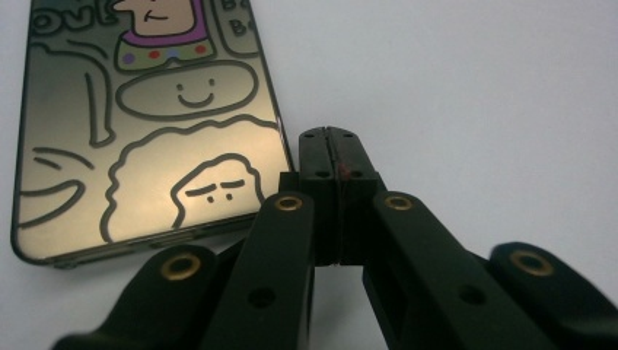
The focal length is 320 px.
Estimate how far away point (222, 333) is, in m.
0.045
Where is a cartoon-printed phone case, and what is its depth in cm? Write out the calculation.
Pixel: (155, 156)
Edges: (21, 133), (283, 133)
Size in the image = 283 - 21 = 262 px
Physical size ≈ 8.1 cm
Distance = focal length · physical size / size in the image = 320 · 8.1 / 262 = 9.9 cm
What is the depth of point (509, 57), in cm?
14.8
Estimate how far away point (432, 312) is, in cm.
5.1
